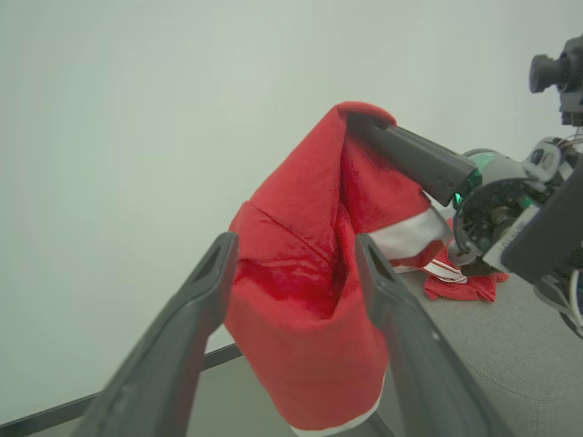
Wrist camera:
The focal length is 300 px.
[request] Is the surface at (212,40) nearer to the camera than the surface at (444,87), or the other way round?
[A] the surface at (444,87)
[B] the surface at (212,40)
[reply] [B] the surface at (212,40)
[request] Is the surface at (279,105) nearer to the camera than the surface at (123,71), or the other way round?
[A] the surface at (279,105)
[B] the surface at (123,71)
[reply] [B] the surface at (123,71)
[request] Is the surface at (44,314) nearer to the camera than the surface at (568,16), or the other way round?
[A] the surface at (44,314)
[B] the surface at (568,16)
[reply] [A] the surface at (44,314)
